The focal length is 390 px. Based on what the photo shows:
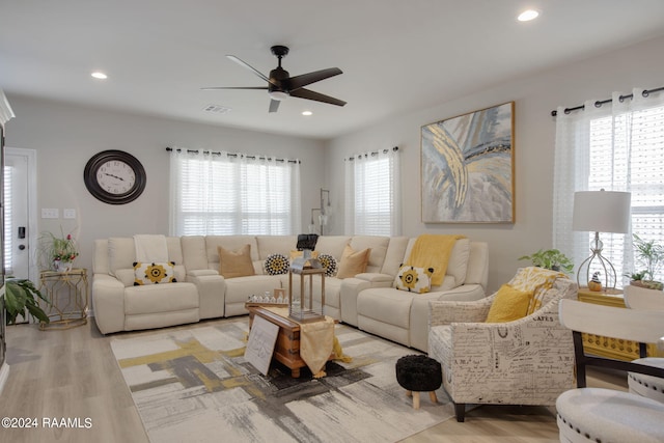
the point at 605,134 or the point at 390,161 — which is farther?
the point at 390,161

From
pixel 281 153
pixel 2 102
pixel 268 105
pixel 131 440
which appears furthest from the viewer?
pixel 281 153

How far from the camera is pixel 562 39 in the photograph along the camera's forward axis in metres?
3.08

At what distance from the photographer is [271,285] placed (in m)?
4.88

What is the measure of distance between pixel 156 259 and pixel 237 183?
71.2 inches

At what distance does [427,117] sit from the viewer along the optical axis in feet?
16.2

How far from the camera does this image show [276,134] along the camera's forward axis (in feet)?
20.9

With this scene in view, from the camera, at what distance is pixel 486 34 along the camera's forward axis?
299 cm

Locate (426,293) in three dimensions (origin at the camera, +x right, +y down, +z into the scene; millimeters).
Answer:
(928, 700, 3773)

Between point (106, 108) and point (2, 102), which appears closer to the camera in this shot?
point (2, 102)

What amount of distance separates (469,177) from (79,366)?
416 cm

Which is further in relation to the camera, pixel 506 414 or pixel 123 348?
pixel 123 348

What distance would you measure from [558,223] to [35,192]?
19.0ft

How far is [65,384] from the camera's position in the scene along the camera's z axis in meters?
2.73

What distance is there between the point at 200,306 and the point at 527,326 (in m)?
3.52

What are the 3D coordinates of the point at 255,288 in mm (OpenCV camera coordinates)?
(-948, 838, 4797)

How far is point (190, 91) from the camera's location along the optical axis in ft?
14.1

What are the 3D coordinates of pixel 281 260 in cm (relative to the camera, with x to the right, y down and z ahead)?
(-69, 54, 530)

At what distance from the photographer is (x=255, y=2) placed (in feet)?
8.38

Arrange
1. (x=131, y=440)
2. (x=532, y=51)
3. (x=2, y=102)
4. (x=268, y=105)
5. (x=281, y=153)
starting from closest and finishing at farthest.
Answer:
1. (x=131, y=440)
2. (x=2, y=102)
3. (x=532, y=51)
4. (x=268, y=105)
5. (x=281, y=153)

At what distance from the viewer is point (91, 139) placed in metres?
4.98

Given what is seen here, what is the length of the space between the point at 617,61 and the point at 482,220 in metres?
1.83

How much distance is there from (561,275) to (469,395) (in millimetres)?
915
